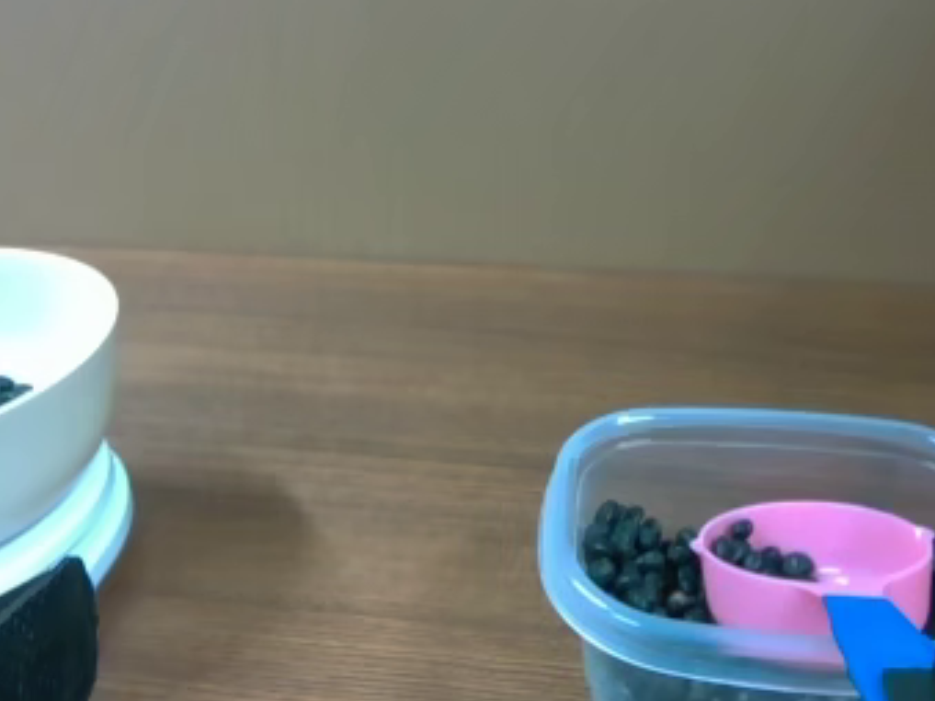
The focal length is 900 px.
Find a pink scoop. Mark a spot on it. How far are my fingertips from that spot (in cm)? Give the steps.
Where the fingertips would meet: at (529, 620), depth ≈ 9.5 cm
Pink scoop: at (867, 550), depth ≈ 31.3 cm
Ahead = object depth - fingertip depth = 31.3 - 9.5 = 21.8 cm
Right of the fingertips ≈ 11.8 cm
Down from the fingertips ≈ 5.6 cm
Total distance = sqrt(ahead^2 + right^2 + down^2) = sqrt(21.8^2 + 11.8^2 + 5.6^2) = 25.4 cm
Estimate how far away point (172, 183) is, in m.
0.635
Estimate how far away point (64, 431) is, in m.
0.307
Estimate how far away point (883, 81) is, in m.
0.572
